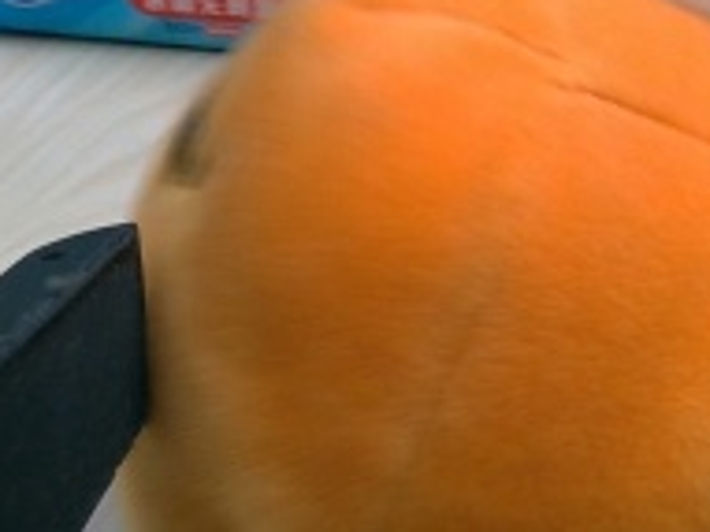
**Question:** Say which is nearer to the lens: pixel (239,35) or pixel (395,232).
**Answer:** Pixel (395,232).

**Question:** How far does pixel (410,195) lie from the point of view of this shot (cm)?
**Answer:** About 8.6 centimeters.

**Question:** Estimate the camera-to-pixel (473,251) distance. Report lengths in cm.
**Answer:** About 8.5 centimeters.

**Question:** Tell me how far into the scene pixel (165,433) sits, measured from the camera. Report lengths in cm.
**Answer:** About 9.1 centimeters.

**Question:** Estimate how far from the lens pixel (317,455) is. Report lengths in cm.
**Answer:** About 8.2 centimeters.

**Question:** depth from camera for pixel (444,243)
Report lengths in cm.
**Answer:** About 8.5 centimeters.

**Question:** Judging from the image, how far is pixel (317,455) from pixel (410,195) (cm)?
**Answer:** About 2.8 centimeters.

